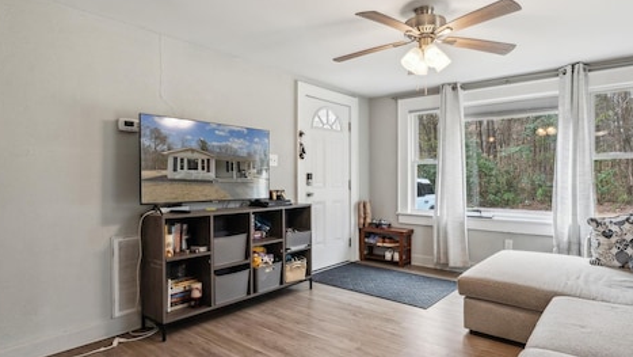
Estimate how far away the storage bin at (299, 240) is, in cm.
355.1
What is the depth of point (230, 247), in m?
2.92
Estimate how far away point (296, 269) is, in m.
3.53
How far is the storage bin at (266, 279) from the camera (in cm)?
324.4
